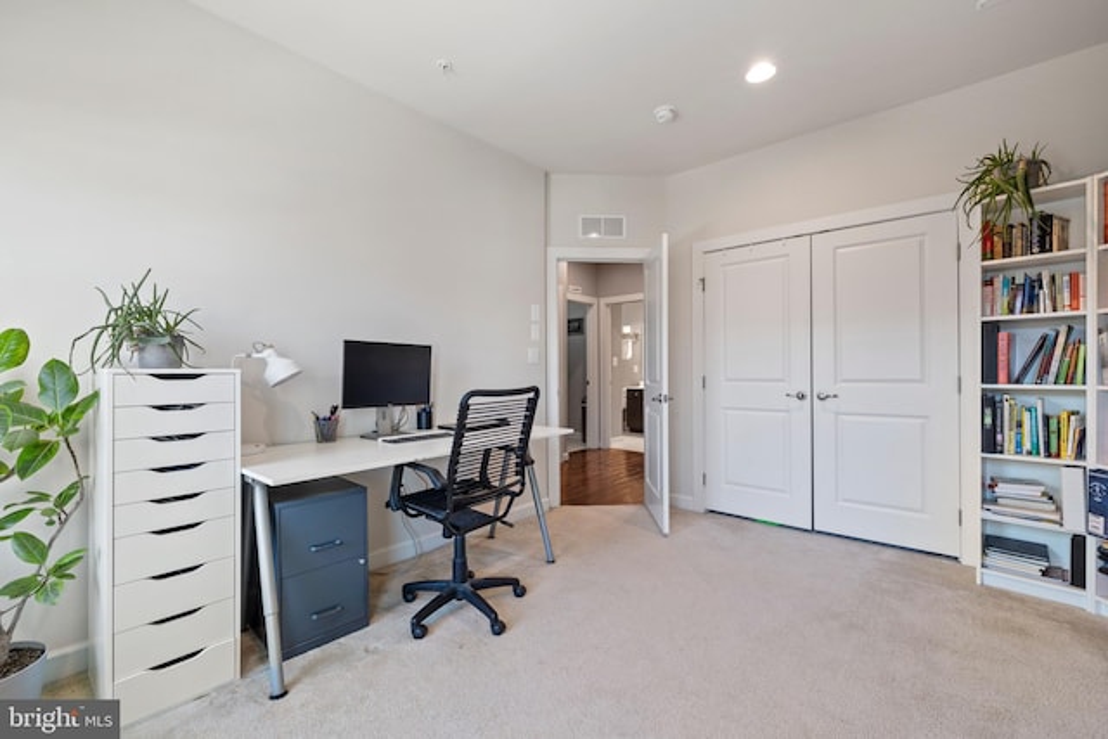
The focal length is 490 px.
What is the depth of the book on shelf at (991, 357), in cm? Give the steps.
Edges: (990, 322), (989, 384)
Actual span: about 31.6 cm
Apparent span = sqrt((990 - 989)^2 + (384 - 322)^2) = 62 px
Distance from the camera = focal length * actual span / apparent span = 490 * 31.6 / 62 = 249.7 cm
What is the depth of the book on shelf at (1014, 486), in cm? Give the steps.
Edges: (987, 484), (1047, 490)
Actual span: about 30.8 cm
Apparent span = sqrt((1047 - 987)^2 + (490 - 484)^2) = 60 px
Distance from the camera = focal length * actual span / apparent span = 490 * 30.8 / 60 = 251.5 cm
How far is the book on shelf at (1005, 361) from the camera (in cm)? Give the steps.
Edges: (1004, 331), (1004, 384)
Actual span: about 26.8 cm
Apparent span = 384 - 331 = 53 px
Distance from the camera = focal length * actual span / apparent span = 490 * 26.8 / 53 = 247.8 cm
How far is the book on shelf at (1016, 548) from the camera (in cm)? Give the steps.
Edges: (983, 544), (1049, 551)
Actual span: about 33.8 cm
Apparent span = sqrt((1049 - 983)^2 + (551 - 544)^2) = 66 px
Distance from the camera = focal length * actual span / apparent span = 490 * 33.8 / 66 = 250.9 cm
